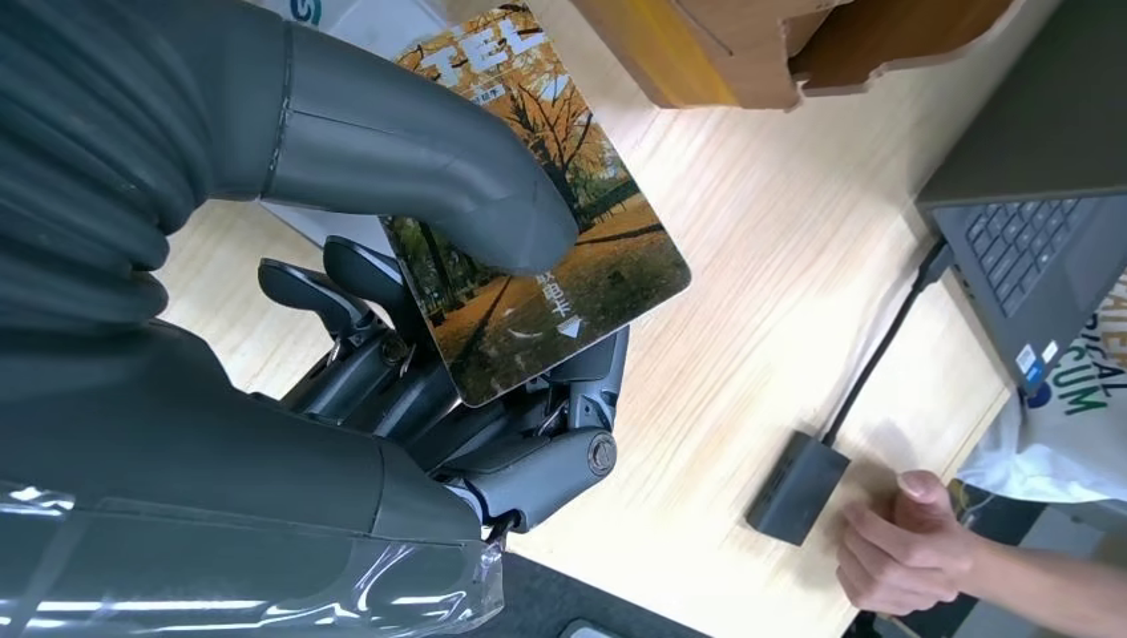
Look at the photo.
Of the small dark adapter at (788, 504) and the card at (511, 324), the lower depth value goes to the card.
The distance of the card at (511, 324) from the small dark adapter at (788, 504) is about 0.310 metres.
